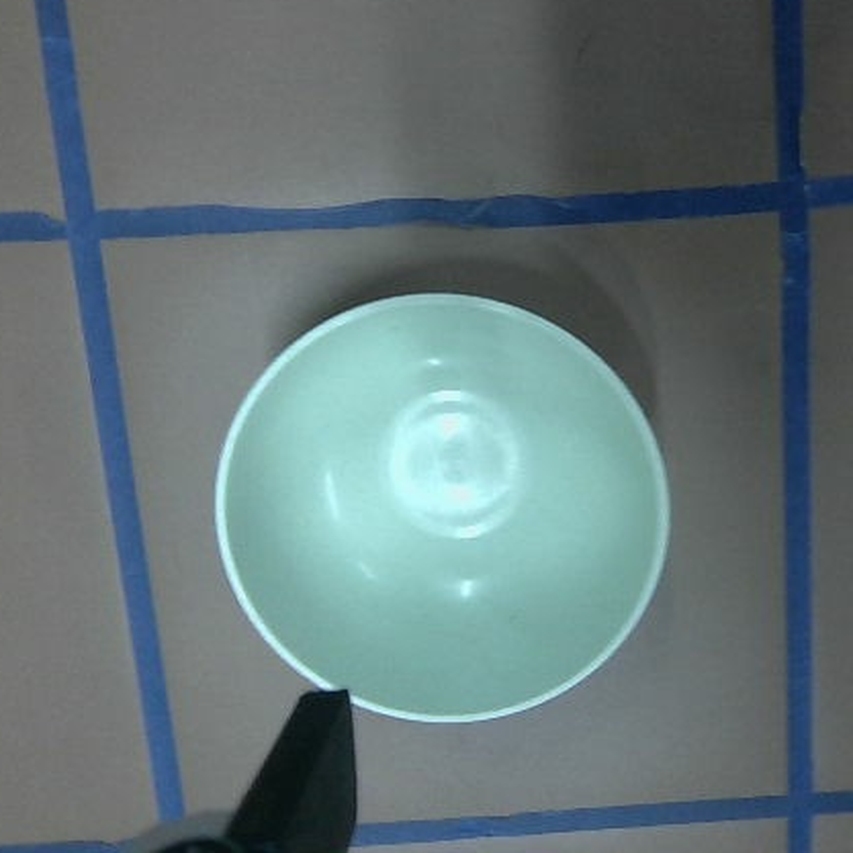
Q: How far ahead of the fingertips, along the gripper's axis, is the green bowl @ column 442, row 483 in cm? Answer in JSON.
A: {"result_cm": 17.5}
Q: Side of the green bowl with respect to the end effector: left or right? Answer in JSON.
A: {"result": "left"}
